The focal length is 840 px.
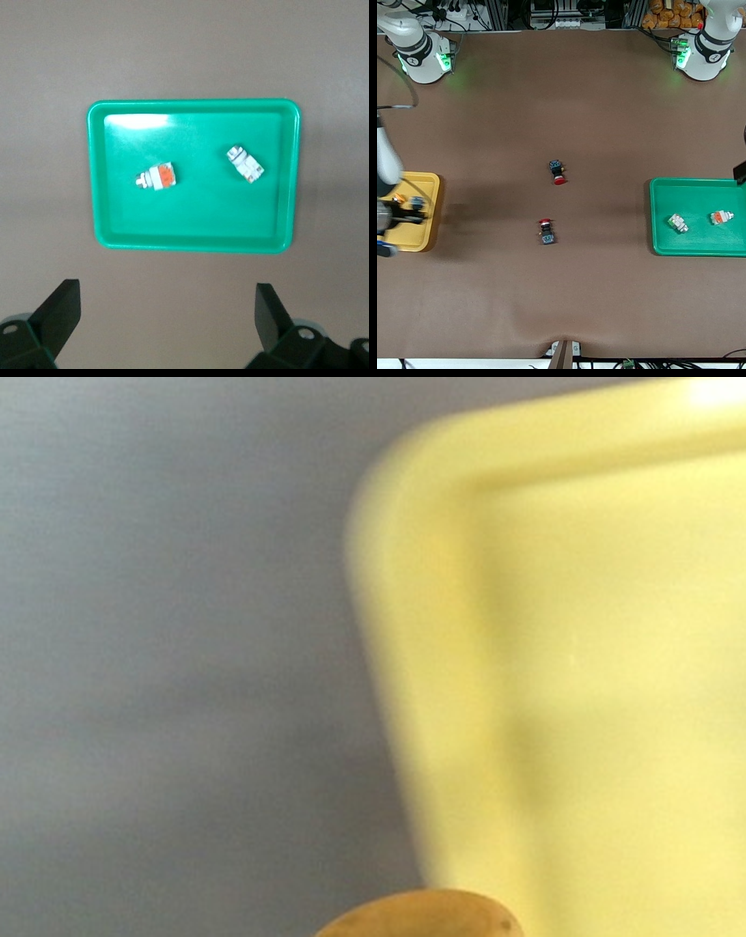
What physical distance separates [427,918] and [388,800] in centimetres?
14.2

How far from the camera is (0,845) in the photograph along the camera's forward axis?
1.047 feet

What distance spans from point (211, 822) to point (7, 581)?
0.101 meters

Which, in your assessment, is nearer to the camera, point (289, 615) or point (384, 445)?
point (384, 445)

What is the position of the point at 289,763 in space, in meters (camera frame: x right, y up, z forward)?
(-0.027, -0.036, 0.281)

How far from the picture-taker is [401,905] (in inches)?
5.61

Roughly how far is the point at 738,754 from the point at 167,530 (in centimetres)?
18.7

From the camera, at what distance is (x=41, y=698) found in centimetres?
29.2

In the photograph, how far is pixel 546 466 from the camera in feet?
0.696

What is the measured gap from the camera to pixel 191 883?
308 mm

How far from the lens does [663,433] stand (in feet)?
0.653

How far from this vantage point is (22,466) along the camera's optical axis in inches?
10.35

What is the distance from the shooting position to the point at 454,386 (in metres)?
0.227

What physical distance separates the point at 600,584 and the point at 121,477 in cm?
14.3

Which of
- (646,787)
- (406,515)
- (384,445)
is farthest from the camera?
(646,787)

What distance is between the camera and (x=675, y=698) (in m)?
0.245

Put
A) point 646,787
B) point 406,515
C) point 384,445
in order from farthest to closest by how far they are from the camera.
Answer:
point 646,787, point 384,445, point 406,515

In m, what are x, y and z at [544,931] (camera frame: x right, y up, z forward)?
(0.060, -0.097, 0.284)

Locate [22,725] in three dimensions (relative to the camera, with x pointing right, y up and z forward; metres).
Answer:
(-0.117, -0.023, 0.297)

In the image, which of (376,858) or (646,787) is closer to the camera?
(646,787)

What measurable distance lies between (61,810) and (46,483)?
0.115m

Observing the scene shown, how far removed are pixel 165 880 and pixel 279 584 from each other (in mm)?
124

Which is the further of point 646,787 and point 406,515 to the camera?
point 646,787
